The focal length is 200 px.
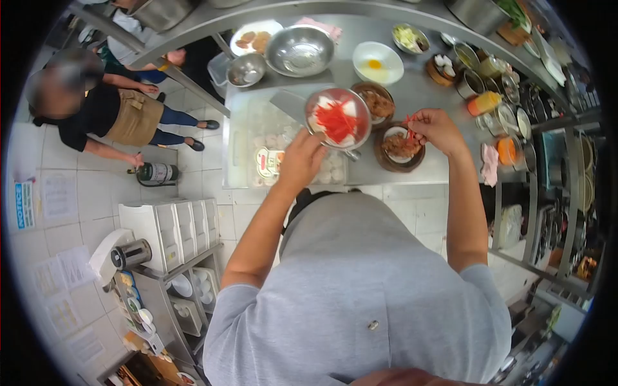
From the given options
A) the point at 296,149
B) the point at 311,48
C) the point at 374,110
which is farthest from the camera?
the point at 311,48

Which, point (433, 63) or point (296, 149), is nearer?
point (296, 149)

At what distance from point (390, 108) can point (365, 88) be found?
0.111 meters

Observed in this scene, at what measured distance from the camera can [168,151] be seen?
162.5 cm

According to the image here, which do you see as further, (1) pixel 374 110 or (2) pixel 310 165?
(1) pixel 374 110

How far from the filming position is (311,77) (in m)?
0.635

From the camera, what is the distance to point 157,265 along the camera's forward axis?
795 millimetres

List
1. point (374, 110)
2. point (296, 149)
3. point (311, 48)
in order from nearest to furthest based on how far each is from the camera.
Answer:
1. point (296, 149)
2. point (374, 110)
3. point (311, 48)

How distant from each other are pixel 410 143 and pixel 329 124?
275mm

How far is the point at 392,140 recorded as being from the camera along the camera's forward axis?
0.542 m

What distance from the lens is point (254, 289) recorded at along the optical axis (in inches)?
12.28

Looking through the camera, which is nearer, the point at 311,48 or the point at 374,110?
the point at 374,110

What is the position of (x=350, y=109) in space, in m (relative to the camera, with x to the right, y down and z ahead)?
(0.102, -0.200, 0.452)

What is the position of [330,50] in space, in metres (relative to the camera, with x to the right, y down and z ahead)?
(0.072, -0.487, 0.563)

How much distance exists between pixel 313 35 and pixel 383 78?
0.998 ft

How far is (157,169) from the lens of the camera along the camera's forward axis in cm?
115.7

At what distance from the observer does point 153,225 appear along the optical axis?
81.2 centimetres

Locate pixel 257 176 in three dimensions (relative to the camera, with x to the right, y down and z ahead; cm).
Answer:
(-15.6, -4.1, 57.7)

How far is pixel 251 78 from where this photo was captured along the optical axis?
24.49 inches

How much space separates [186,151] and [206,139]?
258 millimetres

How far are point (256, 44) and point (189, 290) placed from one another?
1.497 m

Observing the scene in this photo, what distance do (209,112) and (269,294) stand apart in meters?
1.718

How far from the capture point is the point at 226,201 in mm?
1545
